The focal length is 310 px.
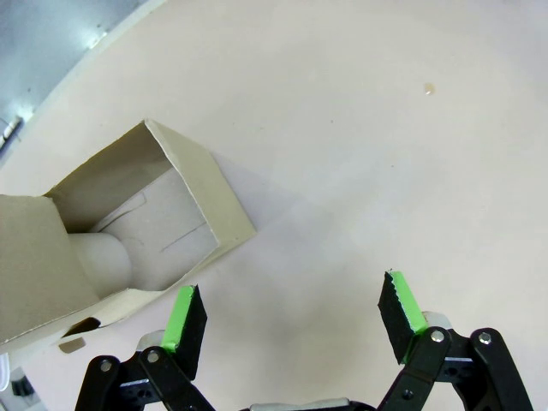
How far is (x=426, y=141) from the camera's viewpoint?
0.740ft

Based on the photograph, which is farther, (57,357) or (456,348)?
(57,357)

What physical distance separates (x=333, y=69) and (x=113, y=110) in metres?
0.213

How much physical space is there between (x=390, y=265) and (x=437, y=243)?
43 mm

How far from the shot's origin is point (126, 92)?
270 millimetres

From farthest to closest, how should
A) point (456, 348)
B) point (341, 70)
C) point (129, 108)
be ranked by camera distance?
point (129, 108) > point (341, 70) > point (456, 348)

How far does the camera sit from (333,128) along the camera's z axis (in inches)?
9.36

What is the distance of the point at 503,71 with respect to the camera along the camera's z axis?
0.705 feet

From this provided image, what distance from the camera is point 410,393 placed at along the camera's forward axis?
67mm

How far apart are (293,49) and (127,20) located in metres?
1.643

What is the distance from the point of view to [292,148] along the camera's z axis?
0.242m

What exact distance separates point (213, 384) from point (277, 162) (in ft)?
0.655

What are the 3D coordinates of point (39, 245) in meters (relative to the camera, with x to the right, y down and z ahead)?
(-0.130, 0.020, 0.137)

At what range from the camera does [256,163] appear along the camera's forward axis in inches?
9.68

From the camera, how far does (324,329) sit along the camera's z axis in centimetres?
23.1

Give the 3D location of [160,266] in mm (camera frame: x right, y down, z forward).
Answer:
(-98, 49, 254)

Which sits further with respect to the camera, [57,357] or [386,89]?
[57,357]

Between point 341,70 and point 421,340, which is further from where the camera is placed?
point 341,70

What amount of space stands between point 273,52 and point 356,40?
7.4 centimetres

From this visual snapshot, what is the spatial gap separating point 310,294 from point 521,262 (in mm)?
191

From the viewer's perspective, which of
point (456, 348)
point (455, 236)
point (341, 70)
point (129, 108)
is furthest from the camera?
point (129, 108)

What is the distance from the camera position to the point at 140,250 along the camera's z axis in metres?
0.258

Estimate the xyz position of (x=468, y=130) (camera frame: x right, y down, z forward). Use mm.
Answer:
(164, -67, 220)
